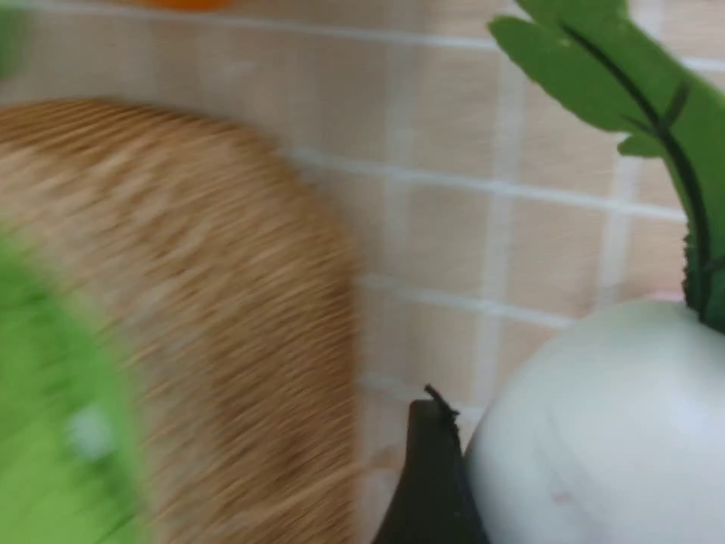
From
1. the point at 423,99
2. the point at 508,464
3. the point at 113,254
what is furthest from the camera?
the point at 423,99

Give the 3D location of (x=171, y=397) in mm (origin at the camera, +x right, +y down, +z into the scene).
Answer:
(-51, 33, 180)

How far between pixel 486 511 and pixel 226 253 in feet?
0.42

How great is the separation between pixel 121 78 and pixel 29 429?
0.17m

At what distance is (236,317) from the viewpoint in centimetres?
20.5

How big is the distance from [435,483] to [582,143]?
166 millimetres

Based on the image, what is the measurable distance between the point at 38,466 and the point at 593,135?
282mm

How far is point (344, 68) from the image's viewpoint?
0.830 ft

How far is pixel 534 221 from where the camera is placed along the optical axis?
24.1 cm

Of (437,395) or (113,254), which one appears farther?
(437,395)

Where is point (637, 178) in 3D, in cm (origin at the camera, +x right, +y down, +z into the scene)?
(8.9, -3.0, 22.3)

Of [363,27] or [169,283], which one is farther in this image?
[363,27]

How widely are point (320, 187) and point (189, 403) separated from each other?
0.376ft

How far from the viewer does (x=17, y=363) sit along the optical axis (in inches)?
12.00

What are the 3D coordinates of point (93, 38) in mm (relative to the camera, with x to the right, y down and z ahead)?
(-117, -102, 298)

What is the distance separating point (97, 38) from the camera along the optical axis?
0.30 metres

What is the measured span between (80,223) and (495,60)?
14.3 centimetres

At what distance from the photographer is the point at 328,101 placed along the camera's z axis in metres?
0.26

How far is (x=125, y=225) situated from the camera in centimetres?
17.4

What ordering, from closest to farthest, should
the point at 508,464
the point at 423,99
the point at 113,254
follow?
1. the point at 508,464
2. the point at 113,254
3. the point at 423,99

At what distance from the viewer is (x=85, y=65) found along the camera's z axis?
305mm

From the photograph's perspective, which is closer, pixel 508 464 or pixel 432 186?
pixel 508 464

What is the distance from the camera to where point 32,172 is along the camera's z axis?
0.16 metres
